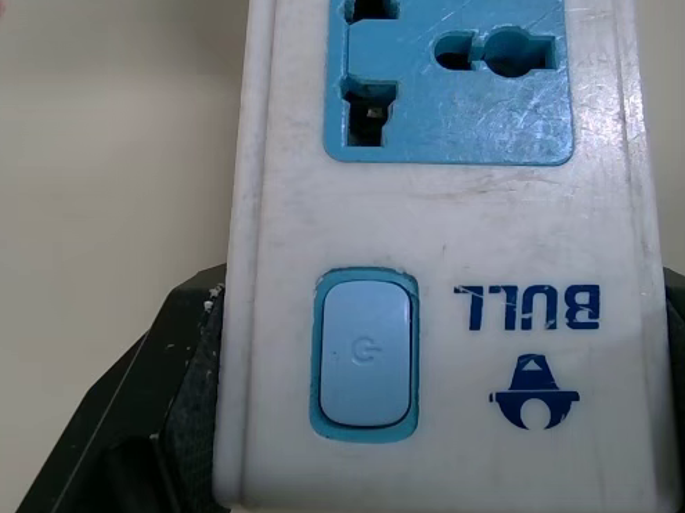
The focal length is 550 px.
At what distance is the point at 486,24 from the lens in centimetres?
7.7

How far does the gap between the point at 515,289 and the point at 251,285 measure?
0.035m

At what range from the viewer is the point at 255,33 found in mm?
80

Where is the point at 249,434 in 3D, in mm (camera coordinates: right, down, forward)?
(-12, 22, 70)

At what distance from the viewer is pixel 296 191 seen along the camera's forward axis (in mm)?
75

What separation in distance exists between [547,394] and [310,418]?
0.099 ft

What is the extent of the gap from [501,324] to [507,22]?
0.044m

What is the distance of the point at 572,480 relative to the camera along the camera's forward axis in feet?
0.219

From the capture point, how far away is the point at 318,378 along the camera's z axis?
0.234 ft

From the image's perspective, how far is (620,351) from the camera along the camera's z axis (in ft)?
0.226

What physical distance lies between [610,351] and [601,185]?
0.88 inches

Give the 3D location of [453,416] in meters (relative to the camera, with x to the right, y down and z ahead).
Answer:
(0.014, 0.020, 0.069)

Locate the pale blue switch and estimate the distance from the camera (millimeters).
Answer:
(364, 353), 71 millimeters

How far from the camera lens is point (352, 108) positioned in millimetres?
81

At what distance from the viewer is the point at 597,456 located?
67 mm
